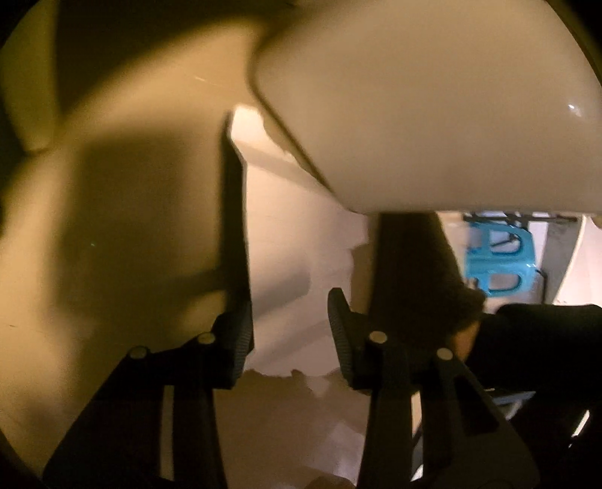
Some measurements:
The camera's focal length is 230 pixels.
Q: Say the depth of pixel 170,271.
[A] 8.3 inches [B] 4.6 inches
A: B
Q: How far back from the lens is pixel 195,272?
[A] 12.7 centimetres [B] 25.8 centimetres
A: A
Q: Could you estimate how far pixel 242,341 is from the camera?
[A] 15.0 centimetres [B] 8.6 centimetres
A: B
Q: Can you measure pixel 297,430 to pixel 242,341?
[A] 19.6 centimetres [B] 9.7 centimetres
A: A
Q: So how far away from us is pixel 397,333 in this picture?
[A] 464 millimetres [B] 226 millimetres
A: B
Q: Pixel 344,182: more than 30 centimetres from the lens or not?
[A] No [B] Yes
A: A
